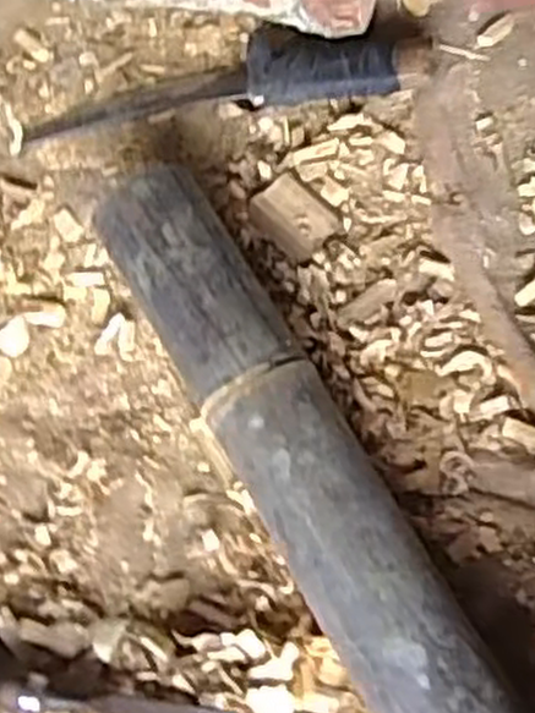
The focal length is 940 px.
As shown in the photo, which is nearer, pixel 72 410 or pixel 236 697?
pixel 236 697

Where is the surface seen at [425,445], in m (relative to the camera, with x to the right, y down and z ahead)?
(0.097, 0.055, 0.577)

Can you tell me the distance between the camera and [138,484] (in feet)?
1.951

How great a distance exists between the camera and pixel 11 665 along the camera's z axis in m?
0.562

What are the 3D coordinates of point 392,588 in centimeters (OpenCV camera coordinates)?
(6.5, 12.1, 49.3)

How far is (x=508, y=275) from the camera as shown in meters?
0.601

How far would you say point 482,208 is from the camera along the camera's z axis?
611 millimetres

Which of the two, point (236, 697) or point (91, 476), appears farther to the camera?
point (91, 476)

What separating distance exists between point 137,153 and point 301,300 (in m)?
0.162

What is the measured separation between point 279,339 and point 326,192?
14.0 centimetres

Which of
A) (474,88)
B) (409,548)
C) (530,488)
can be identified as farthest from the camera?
(474,88)

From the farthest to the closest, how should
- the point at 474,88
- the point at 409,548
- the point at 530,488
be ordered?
the point at 474,88 > the point at 530,488 > the point at 409,548

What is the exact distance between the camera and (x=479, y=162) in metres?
0.625

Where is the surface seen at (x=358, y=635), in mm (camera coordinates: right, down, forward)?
(47, 145, 495)

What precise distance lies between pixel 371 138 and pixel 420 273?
102 millimetres

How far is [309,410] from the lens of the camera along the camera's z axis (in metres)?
0.528

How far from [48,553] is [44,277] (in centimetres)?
18.2

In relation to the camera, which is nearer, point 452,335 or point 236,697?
point 236,697

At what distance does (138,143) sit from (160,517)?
25.9cm

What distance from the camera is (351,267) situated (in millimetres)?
612

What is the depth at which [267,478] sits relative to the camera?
517 mm

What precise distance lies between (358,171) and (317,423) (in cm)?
19.6

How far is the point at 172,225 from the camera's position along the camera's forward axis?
1.820 feet
